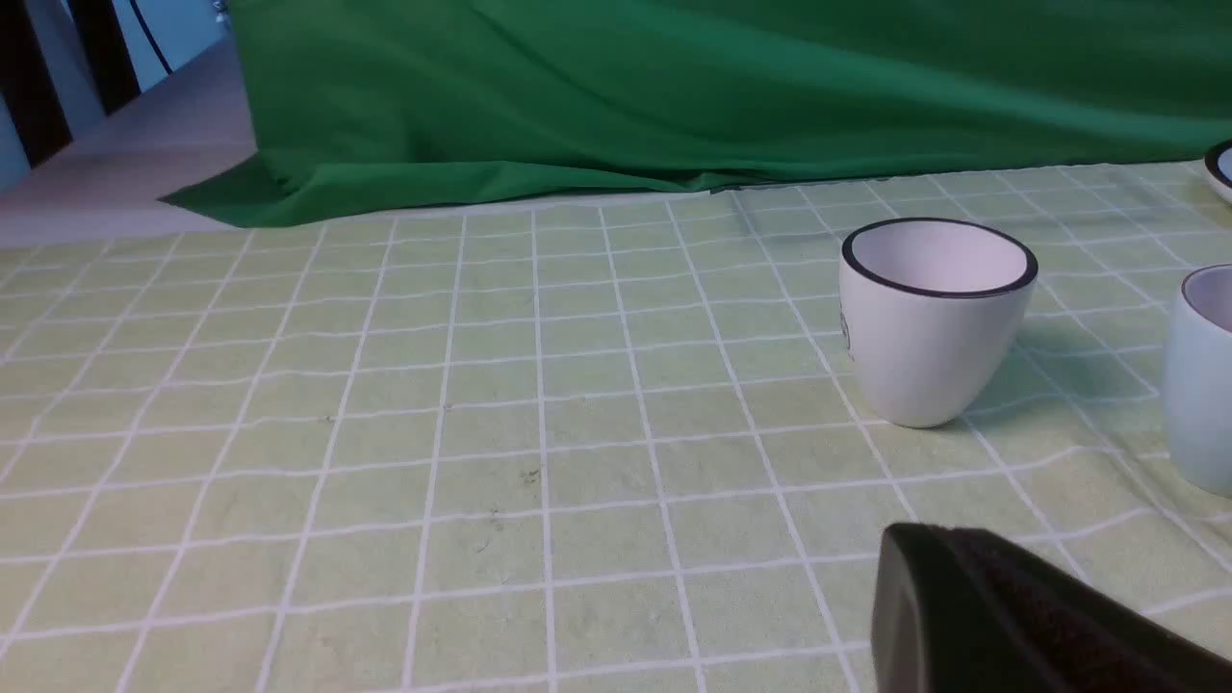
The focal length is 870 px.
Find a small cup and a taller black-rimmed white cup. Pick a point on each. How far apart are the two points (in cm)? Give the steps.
Small cup: pixel (1204, 376), depth ≈ 31.6 cm
Taller black-rimmed white cup: pixel (934, 319), depth ≈ 33.5 cm
Gap across the image ≈ 9.3 cm
Depth gap = 33.5 − 31.6 = 1.9 cm
Distance = √(gap across the image² + depth gap²) = √(9.3² + 1.9²) = 9.5 cm
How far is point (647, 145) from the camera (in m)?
0.618
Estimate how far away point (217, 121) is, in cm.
80.7
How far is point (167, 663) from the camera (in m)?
0.290
